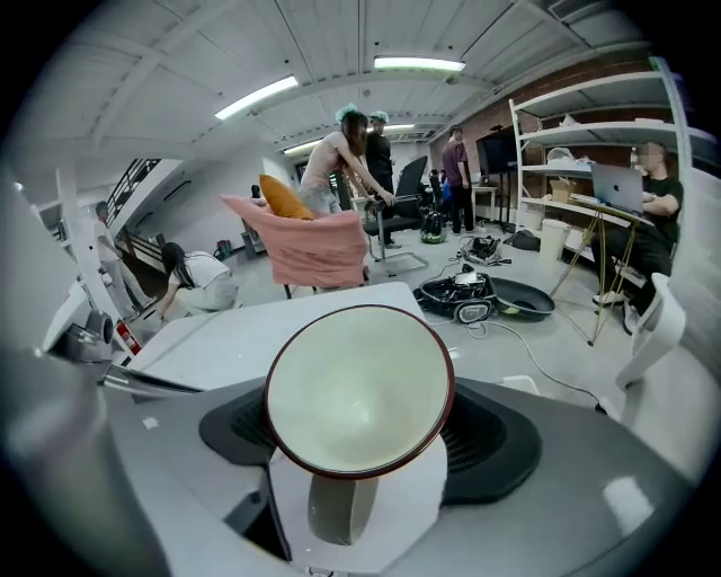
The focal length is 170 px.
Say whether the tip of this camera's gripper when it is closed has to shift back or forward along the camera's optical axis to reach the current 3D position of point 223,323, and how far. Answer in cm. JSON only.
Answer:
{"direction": "forward", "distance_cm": 31.9}

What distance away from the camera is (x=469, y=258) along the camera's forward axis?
1472 millimetres

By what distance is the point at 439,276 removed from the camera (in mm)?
1320

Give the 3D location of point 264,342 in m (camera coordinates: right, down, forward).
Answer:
(-0.208, 0.104, 0.330)

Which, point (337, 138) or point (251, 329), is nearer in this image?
point (251, 329)

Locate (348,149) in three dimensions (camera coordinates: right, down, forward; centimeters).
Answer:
(-8.9, -102.5, 99.7)

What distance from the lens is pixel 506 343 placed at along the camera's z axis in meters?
0.64

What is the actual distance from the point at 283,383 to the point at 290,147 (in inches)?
214.89

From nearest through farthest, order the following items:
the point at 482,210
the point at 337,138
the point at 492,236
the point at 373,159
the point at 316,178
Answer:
the point at 337,138 → the point at 316,178 → the point at 373,159 → the point at 492,236 → the point at 482,210

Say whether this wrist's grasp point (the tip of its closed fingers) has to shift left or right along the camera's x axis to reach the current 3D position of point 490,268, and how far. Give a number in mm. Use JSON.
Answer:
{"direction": "right", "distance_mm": 1153}

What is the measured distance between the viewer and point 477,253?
4.666 ft

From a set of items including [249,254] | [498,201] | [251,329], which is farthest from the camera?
[249,254]

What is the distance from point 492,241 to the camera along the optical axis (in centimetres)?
147.3

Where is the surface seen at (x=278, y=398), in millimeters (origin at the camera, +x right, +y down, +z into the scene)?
(-41, 52, 72)

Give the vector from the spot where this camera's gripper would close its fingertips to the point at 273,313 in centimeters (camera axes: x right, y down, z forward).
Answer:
(-22.9, 0.2, 31.9)

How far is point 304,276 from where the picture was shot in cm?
84.1

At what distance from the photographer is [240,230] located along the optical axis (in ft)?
11.96

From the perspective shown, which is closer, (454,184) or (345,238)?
(345,238)

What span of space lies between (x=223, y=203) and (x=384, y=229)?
444.3 cm

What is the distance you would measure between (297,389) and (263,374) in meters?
0.24

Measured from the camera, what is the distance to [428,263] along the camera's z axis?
5.120 feet

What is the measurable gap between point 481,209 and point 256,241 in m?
5.37

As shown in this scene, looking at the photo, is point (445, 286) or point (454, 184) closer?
point (445, 286)

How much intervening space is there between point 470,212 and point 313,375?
9.758ft

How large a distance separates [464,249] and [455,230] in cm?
112.4

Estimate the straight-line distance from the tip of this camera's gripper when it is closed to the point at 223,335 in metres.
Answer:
0.45

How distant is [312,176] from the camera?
113.4 cm
